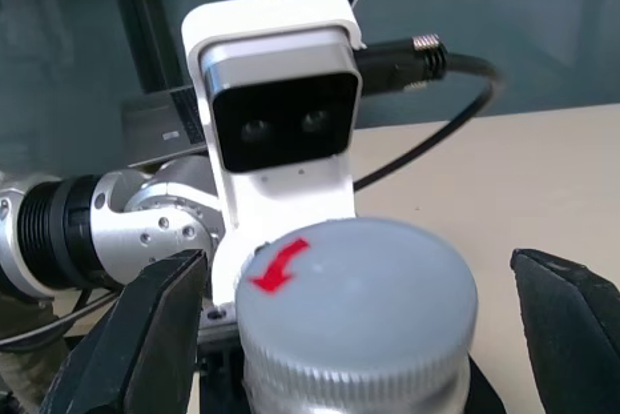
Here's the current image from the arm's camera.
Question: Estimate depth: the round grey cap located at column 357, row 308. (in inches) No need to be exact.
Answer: Close to 4 inches.

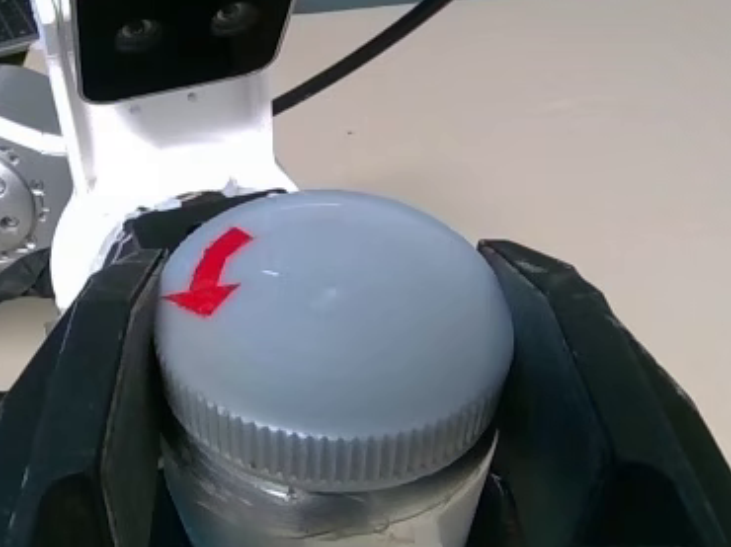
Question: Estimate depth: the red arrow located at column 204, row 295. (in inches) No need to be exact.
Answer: Close to 4 inches.

